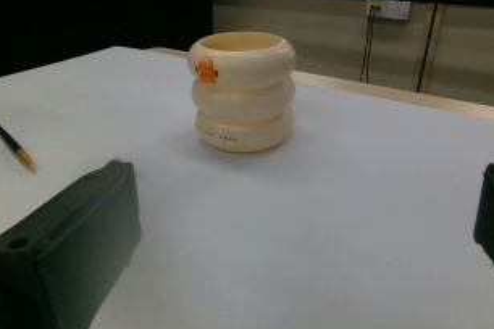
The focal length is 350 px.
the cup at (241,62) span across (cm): 10
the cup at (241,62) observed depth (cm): 30
